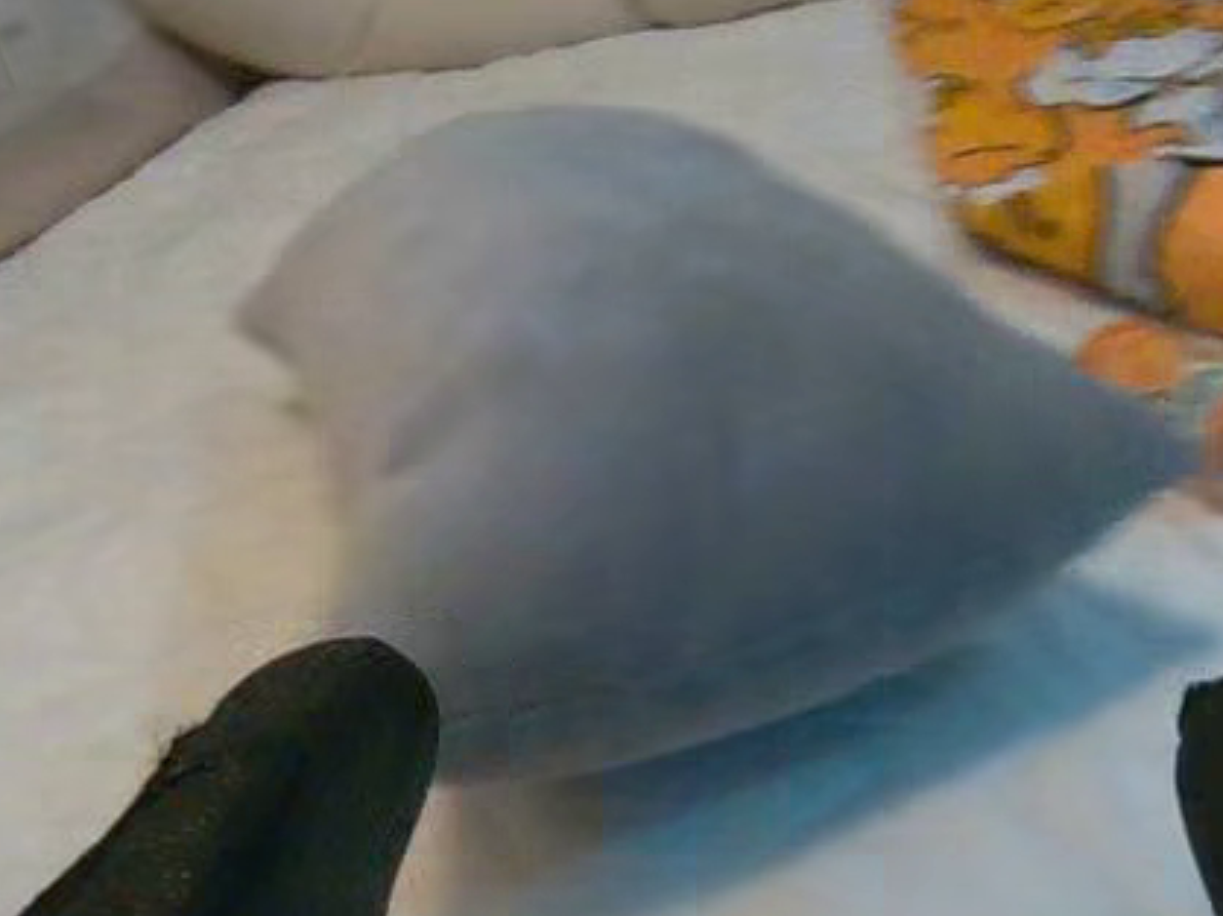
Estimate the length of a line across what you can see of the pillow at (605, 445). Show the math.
True size ≈ 18.7 cm
Edge pixels: (344, 628), (888, 247)
Apparent size = √((888 - 344)² + (628 - 247)²) = 664 px
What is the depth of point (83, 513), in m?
0.591
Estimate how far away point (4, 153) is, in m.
0.963
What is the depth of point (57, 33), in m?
1.032
